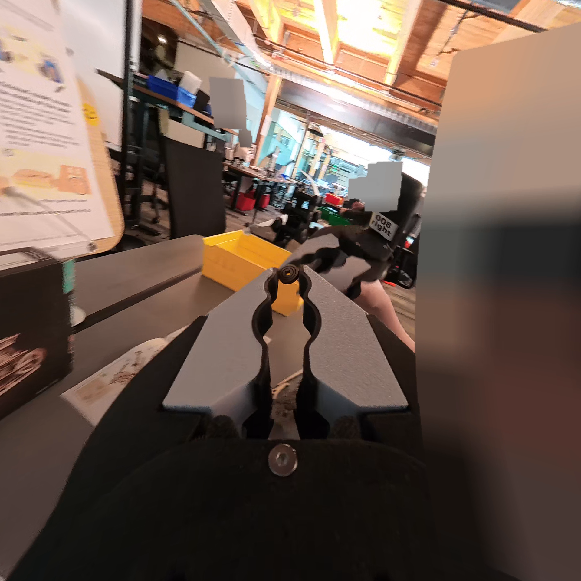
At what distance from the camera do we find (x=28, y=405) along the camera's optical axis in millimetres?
272

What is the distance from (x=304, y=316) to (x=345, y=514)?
74 mm

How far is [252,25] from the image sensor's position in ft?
15.73

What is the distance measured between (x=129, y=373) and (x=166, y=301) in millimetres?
206

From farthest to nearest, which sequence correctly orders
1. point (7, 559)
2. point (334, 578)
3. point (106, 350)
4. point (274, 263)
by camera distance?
1. point (274, 263)
2. point (106, 350)
3. point (7, 559)
4. point (334, 578)

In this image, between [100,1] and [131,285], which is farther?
[100,1]

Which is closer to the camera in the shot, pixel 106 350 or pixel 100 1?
pixel 106 350

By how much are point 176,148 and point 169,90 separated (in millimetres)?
1494

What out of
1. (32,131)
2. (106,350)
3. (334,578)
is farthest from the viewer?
(106,350)

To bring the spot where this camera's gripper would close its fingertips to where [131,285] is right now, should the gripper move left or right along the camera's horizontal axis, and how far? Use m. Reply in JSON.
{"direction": "left", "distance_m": 0.340}

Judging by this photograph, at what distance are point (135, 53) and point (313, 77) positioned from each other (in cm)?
320.2

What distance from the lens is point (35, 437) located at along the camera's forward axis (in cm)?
25.2

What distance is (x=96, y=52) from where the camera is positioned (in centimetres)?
375.3

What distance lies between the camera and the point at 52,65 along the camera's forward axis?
285 mm

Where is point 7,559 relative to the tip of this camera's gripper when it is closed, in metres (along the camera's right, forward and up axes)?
(-0.214, 0.032, -0.219)

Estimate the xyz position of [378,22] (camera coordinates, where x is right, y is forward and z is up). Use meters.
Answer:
(1.377, 3.819, 4.198)

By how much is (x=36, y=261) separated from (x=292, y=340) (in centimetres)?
43.2

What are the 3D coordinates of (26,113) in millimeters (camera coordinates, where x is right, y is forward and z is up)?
(-291, 269, 195)

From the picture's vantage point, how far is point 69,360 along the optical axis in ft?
1.00

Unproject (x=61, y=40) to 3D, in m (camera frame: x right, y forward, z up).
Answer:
(-0.274, 0.291, 0.299)

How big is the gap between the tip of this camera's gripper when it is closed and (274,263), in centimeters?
65.3

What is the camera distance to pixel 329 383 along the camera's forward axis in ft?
0.23

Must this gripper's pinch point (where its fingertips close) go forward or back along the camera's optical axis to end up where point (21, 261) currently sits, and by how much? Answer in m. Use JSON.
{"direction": "forward", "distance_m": 0.064}

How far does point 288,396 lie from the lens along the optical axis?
413 millimetres

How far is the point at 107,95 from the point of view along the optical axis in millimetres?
4060

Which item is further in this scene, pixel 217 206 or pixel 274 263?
pixel 217 206

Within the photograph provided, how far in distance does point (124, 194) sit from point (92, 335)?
6.074 feet
